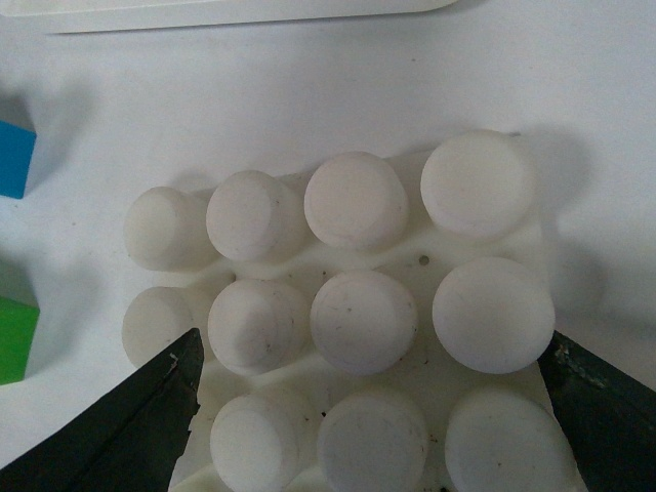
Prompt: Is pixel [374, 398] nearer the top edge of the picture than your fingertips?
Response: No.

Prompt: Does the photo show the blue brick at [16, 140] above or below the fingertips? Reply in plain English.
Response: In the photo, the blue brick at [16, 140] is above the fingertips.

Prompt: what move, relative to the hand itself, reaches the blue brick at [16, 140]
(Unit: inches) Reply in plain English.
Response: Should be 6 inches left, 1 inch up and 4 inches forward.

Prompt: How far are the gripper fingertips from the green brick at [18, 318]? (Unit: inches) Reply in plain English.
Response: 6 inches from the fingertips.

